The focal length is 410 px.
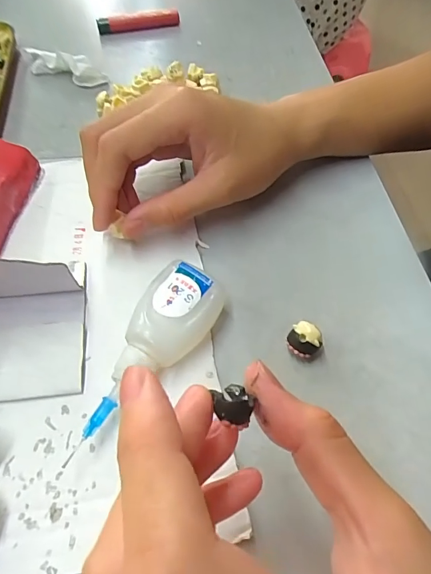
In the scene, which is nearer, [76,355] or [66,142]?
[76,355]

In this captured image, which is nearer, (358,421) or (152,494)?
(152,494)

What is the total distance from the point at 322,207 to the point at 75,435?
0.20 metres

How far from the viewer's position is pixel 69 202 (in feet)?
0.85

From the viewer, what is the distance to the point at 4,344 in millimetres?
198

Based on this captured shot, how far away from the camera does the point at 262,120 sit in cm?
22.5

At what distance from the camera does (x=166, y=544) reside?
0.219 ft

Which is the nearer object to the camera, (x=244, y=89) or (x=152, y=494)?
(x=152, y=494)

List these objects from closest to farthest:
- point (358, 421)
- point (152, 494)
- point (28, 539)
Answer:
1. point (152, 494)
2. point (28, 539)
3. point (358, 421)

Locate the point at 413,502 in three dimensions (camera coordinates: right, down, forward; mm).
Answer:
(81, 88, 167)

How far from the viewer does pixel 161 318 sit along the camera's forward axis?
0.19m

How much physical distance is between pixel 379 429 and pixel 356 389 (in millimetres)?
19

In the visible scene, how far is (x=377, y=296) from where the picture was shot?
0.23m

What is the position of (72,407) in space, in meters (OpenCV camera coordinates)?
(-0.065, 0.055, 0.186)

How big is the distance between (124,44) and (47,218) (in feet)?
0.76

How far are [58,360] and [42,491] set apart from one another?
0.06 metres

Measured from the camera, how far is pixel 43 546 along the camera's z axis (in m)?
0.16

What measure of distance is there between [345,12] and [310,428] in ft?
3.45

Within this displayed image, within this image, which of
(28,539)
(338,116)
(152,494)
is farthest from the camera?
(338,116)

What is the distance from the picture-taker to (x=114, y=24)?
388 mm

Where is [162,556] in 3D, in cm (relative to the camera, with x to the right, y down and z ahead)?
(-0.9, 4.3, 6.6)

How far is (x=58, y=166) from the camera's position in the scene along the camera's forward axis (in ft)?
0.90

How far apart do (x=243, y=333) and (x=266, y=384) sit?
92 millimetres
